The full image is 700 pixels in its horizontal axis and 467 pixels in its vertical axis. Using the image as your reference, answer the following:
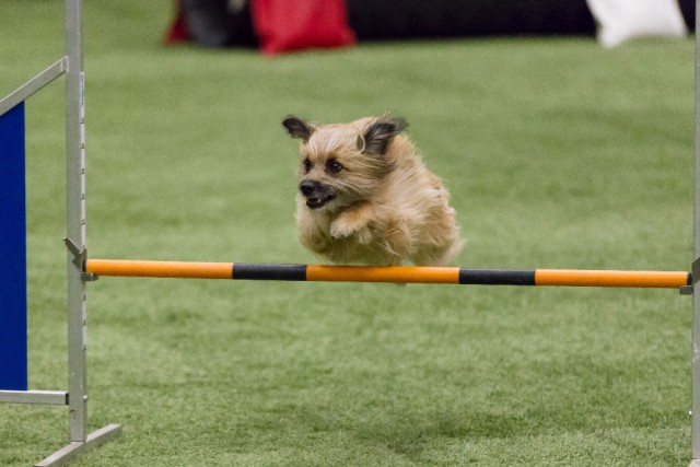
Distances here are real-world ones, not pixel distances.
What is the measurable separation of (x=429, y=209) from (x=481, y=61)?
15509mm

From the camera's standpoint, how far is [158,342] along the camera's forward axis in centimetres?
1097

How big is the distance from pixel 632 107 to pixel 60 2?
12778 mm

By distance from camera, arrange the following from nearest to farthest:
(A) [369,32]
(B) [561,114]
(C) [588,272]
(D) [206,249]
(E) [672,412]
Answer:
(C) [588,272] < (E) [672,412] < (D) [206,249] < (B) [561,114] < (A) [369,32]

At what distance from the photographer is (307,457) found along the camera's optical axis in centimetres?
790

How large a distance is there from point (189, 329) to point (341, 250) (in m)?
3.84

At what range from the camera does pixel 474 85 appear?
2172 cm

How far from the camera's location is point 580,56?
23.4 metres

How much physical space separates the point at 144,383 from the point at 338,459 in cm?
210

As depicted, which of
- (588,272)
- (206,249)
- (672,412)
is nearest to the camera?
(588,272)

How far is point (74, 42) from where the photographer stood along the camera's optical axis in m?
7.78

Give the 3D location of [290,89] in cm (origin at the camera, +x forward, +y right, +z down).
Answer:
(2148, -56, -136)

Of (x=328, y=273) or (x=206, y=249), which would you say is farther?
(x=206, y=249)

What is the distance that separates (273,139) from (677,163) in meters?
3.62

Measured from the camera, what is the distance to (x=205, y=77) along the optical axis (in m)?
22.7

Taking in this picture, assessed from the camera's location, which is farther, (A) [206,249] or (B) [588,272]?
(A) [206,249]

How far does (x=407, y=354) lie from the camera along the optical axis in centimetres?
1055

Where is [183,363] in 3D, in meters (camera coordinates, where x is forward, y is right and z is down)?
(10.30, -0.75, 0.59)

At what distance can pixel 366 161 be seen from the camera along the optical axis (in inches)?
292

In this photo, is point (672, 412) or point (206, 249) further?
point (206, 249)

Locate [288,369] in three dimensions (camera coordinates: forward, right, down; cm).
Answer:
(1018, -28, 61)

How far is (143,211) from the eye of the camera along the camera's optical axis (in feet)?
53.3

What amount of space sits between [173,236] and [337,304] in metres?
3.15
